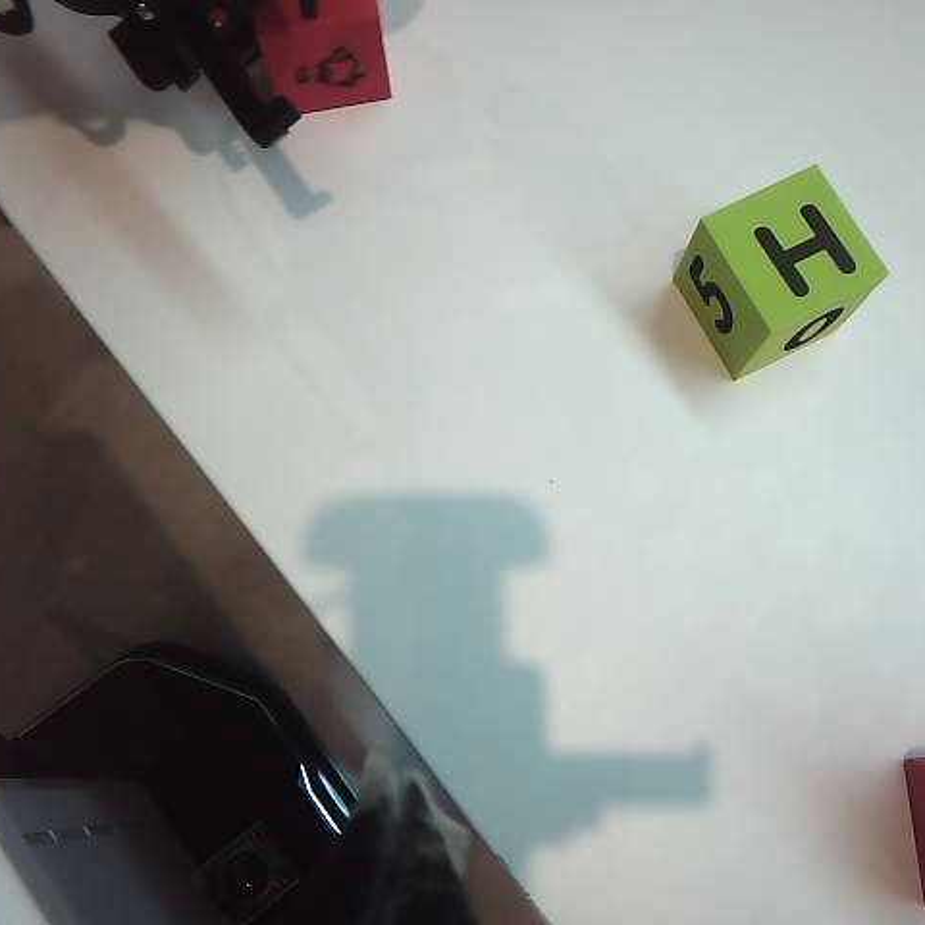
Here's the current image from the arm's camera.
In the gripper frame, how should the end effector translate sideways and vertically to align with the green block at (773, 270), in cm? 11.0 right, 2.6 down
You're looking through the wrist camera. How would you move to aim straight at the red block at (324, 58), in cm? 6.2 left, 3.3 up
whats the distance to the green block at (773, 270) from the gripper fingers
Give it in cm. 27.2
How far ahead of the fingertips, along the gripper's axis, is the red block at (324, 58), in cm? 33.4
